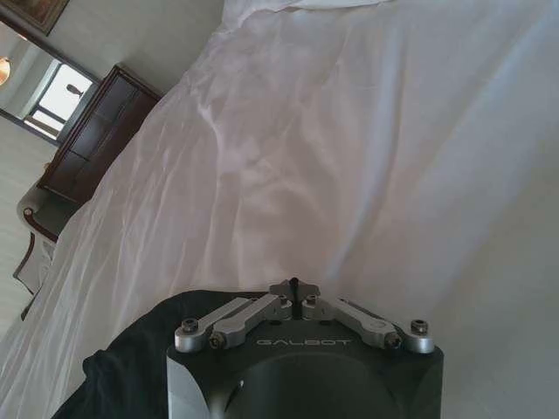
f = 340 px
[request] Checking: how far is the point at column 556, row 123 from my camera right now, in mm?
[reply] Somewhere near 134 mm.
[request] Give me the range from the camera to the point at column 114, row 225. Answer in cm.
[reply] It's roughly 72.6 cm from the lens.
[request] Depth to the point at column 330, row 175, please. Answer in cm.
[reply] Maybe 23.8 cm.
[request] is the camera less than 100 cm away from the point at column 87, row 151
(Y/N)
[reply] N.
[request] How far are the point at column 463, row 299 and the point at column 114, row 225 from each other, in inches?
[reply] It comes to 28.5 in.
